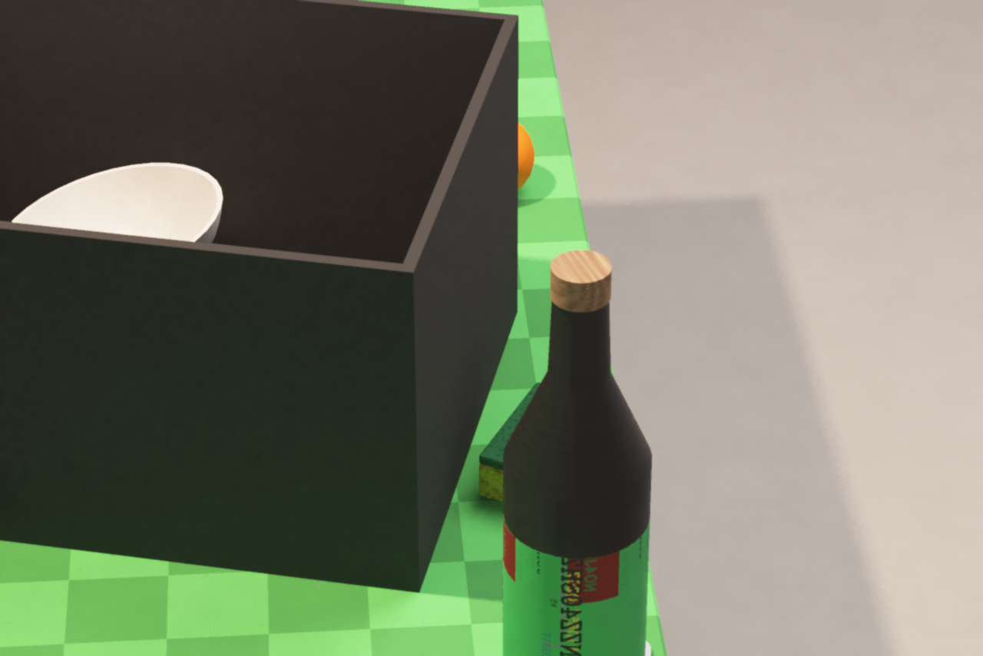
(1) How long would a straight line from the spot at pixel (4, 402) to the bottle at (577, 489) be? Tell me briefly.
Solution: Around 0.39m, point to point.
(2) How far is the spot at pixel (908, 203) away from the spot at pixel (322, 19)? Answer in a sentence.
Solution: It's about 1.64m.
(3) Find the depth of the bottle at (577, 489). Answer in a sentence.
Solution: I'd estimate 1.48m.
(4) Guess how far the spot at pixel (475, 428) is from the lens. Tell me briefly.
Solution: Maybe 1.85m.
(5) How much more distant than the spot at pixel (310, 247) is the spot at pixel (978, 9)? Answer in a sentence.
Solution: The spot at pixel (978, 9) is 1.83m farther back.
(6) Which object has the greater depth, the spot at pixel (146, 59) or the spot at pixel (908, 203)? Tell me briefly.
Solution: Farther: the spot at pixel (908, 203)
